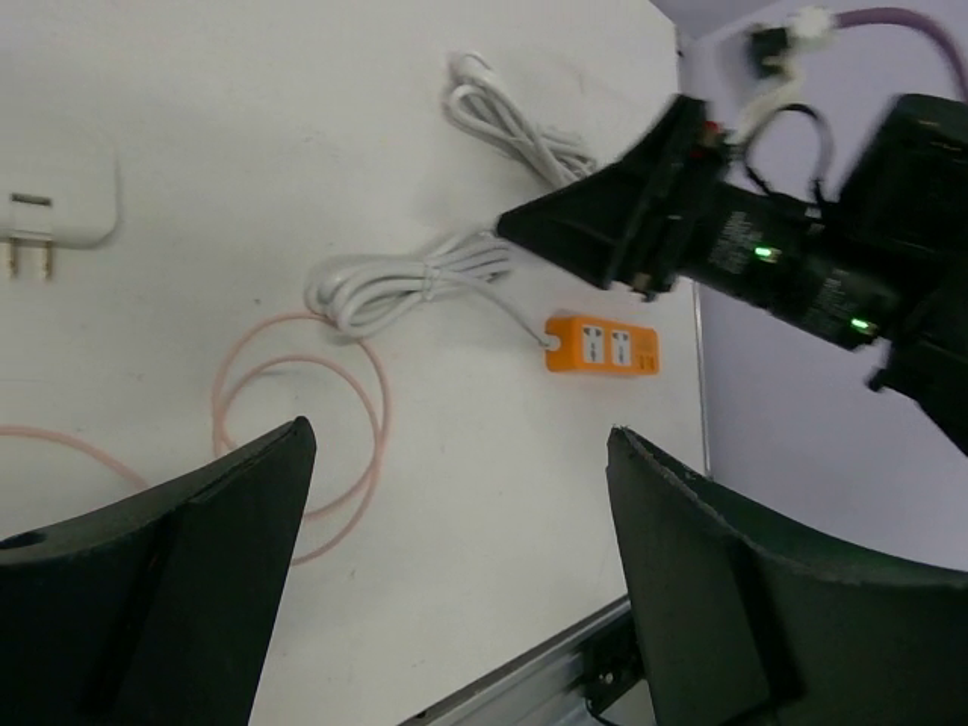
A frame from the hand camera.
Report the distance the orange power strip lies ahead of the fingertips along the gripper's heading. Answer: Something like 28 centimetres.
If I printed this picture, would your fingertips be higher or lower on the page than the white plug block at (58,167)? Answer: In the picture, the fingertips appear lower than the white plug block at (58,167).
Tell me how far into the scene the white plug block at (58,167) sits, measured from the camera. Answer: Estimated at 26 centimetres.
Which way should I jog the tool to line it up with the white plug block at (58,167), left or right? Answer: Hmm, left.
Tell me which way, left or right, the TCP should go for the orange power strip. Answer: Confirmed: right.
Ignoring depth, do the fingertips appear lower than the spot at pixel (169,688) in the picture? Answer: No.
